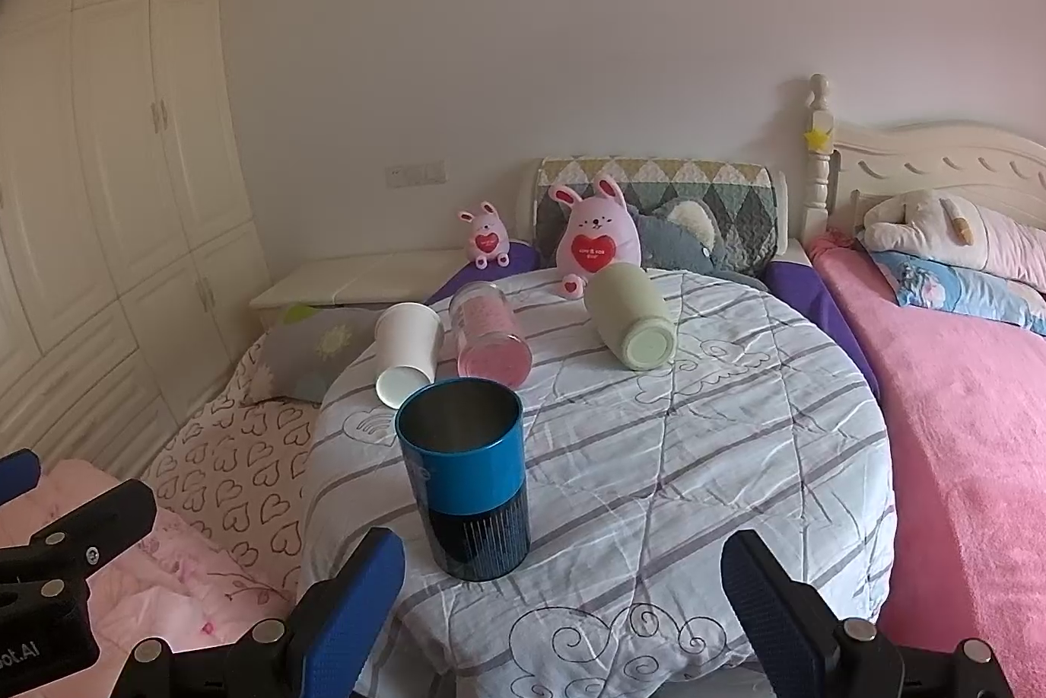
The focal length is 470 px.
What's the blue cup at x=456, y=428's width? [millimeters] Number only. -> 59
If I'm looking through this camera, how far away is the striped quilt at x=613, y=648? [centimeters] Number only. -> 24.7
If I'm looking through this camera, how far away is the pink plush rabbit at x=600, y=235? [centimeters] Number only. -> 57.7
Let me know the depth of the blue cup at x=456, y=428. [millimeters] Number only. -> 260
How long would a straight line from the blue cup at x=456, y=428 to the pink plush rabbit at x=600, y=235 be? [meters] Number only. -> 0.411
